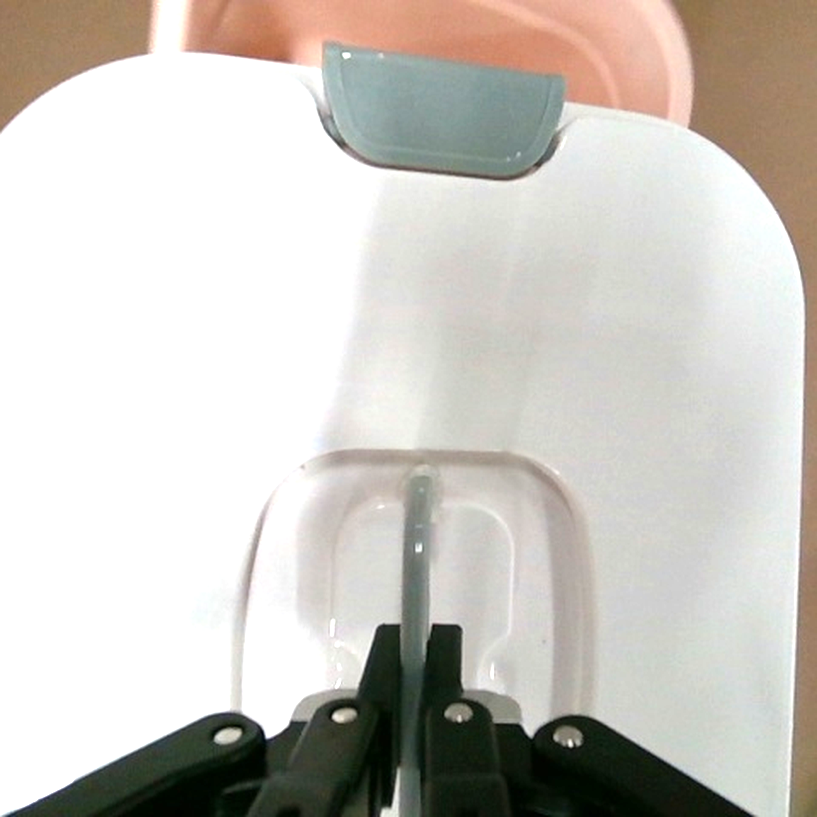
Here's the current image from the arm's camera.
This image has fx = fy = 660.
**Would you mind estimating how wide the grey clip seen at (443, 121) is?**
Around 0.026 m, I'd say.

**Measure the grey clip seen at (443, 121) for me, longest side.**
It's 0.058 m long.

